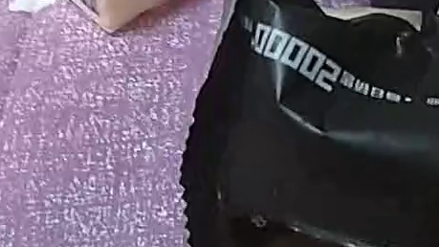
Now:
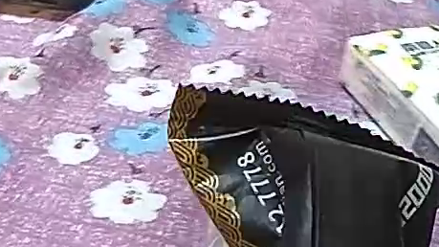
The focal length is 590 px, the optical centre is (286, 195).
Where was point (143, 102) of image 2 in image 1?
out of view
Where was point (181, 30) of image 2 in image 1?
out of view
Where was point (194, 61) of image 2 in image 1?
out of view
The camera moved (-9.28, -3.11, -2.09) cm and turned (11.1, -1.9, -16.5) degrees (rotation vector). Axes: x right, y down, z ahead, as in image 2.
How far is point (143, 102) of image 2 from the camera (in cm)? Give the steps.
Same point in image 1: out of view, so can't triangulate
Depth: about 20.6 cm
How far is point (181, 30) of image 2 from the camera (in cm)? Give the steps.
Same point in image 1: out of view, so can't triangulate
Depth: about 24.0 cm
